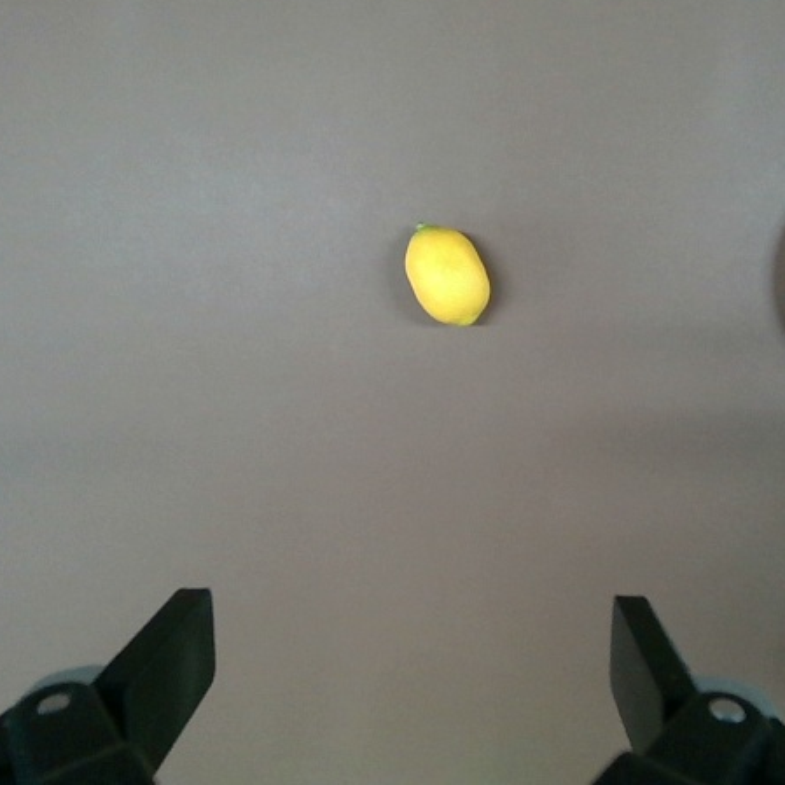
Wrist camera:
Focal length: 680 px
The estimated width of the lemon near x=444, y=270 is 6.1 cm.
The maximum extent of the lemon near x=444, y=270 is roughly 9.4 cm.
